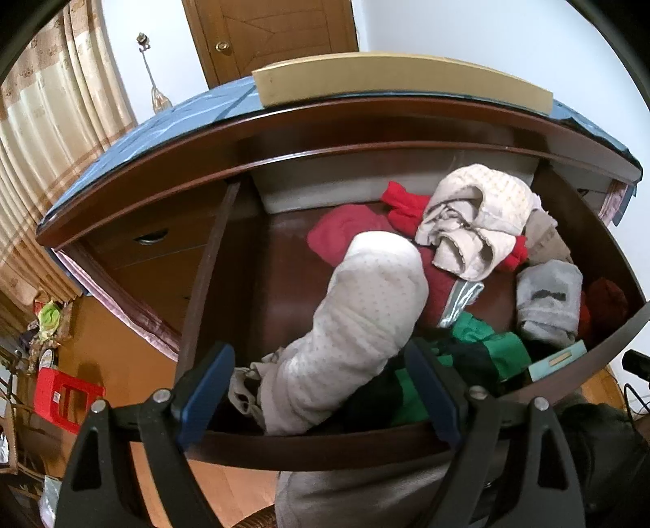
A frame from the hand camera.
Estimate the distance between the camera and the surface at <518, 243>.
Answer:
0.153 meters
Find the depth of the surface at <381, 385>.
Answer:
0.116 meters
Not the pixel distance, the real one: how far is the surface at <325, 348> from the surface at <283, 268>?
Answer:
0.140 meters
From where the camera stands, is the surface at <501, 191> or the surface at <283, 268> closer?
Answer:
the surface at <501, 191>
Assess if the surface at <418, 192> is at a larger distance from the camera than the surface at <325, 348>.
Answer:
yes
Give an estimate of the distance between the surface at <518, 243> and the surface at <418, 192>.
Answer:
0.142 meters
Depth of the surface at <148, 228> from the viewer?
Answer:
0.266 meters
